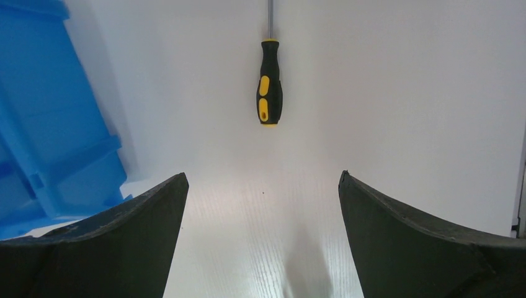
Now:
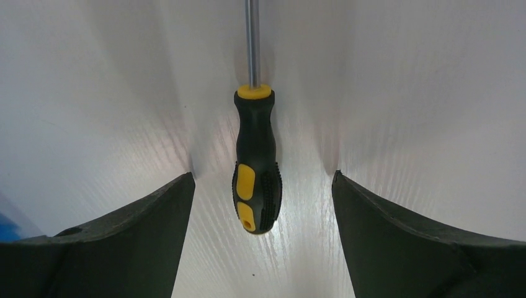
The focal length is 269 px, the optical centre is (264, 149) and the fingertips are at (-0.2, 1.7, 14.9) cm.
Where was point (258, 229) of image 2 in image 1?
[269, 118]
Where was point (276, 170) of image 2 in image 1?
[279, 84]
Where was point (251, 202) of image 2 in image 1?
[266, 97]
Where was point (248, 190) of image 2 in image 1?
[265, 89]
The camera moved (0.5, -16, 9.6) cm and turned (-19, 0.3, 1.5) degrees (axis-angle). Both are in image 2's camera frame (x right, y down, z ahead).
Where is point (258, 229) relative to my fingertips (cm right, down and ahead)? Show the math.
In image 1: (269, 118)
Lens distortion: small
Without the rotation = (269, 118) rotated by (19, -0.3, -1.5) degrees = (266, 20)
Disparity in y = 20 − 229 = -209 px
Pixels from centre = 20 − 149 = -129 px
Depth = (focal length × move down − pixels from centre × move ahead) / disparity = (269 × (-16) − (-129) × 9.6) / (-209) = (-4304 − (-1238.4)) / (-209) = -3065.6 / (-209) = 14.7 cm
Right of the camera = (x − centre x) × depth / focal length = (258 − 264) × 14.7 / 269 = -0.3 cm
Down from the camera = (y − centre y) × depth / focal length = (229 − 149) × 14.7 / 269 = 4.4 cm
From the fingertips = (right, down, depth) − fingertips = (-0.3, 4.4, 14.7) − (-0.2, 1.7, 14.9) = (-0.1, 2.7, -0.2) cm
Between the fingers? maybe
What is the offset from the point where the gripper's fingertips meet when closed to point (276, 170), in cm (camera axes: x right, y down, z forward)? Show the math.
In image 1: (279, 84)
Lens distortion: small
Without the rotation = (279, 84) rotated by (19, -0.3, -1.5) degrees = (277, -23)
Disparity in y = -23 − 170 = -193 px
Pixels from centre = -23 − 149 = -172 px
Depth = (focal length × move down − pixels from centre × move ahead) / disparity = (269 × (-16) − (-172) × 9.6) / (-193) = (-4304 − (-1651.2)) / (-193) = -2652.8 / (-193) = 13.7 cm
Right of the camera = (x − centre x) × depth / focal length = (276 − 264) × 13.7 / 269 = 0.6 cm
Down from the camera = (y − centre y) × depth / focal length = (170 − 149) × 13.7 / 269 = 1.1 cm
From the fingertips = (right, down, depth) − fingertips = (0.6, 1.1, 13.7) − (-0.2, 1.7, 14.9) = (0.8, -0.6, -1.2) cm
Between the fingers? maybe
